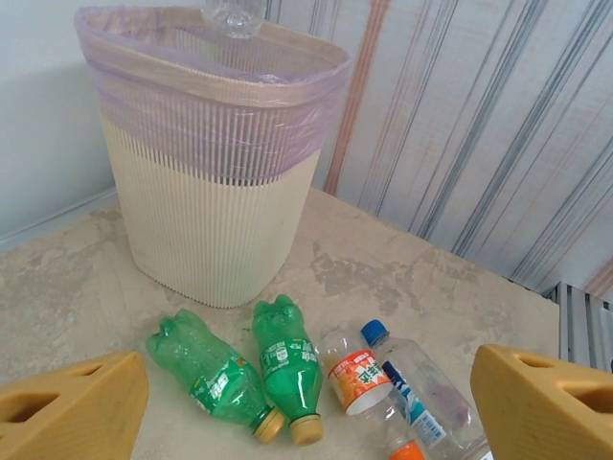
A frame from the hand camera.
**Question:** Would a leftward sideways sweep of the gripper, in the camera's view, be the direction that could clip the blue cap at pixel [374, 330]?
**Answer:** no

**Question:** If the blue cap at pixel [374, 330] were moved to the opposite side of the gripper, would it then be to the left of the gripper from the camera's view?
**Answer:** yes

